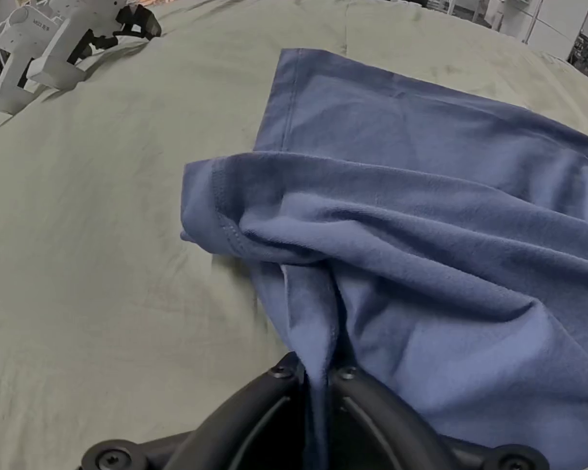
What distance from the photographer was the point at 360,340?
0.099m

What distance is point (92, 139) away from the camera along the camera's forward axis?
189mm

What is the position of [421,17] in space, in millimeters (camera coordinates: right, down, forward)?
(275, -499, 451)

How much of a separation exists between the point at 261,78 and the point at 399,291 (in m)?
0.214

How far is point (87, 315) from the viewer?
10.9cm

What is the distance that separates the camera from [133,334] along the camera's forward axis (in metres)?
0.104

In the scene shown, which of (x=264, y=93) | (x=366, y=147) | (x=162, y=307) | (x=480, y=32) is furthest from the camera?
(x=480, y=32)

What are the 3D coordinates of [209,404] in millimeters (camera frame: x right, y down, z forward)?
(-33, 64, 89)

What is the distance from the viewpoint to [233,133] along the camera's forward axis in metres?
0.175

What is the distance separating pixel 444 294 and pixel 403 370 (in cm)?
3.5

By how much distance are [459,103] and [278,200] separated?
0.167 m

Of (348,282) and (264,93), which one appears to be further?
(264,93)

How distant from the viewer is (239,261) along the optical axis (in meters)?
0.123

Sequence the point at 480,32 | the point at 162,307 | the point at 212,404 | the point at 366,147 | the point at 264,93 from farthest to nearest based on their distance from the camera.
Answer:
the point at 480,32 → the point at 264,93 → the point at 366,147 → the point at 162,307 → the point at 212,404

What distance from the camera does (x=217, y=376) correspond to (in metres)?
0.095

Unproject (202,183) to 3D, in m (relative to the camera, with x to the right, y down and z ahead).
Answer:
(-0.042, -0.023, 0.120)

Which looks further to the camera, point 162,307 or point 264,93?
point 264,93

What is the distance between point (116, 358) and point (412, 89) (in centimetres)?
25.6

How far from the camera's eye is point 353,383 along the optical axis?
0.260 feet

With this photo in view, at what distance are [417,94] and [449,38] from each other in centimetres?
35.2

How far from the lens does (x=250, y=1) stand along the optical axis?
48.7cm

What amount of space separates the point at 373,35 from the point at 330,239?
1.205 ft
